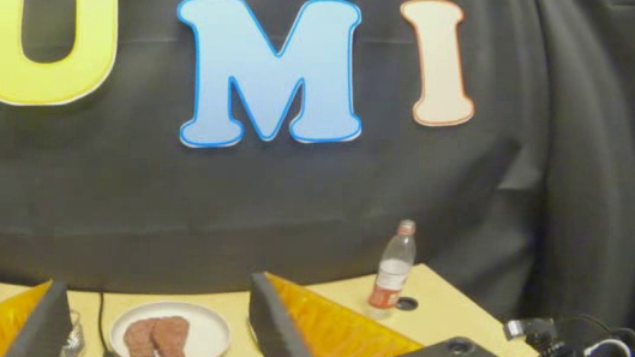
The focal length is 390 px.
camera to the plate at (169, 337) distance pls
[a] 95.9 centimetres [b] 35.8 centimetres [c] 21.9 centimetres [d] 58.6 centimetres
d
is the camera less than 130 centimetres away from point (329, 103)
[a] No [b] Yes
b
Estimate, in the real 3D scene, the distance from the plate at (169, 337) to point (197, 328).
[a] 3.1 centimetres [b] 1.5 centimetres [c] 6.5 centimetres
c
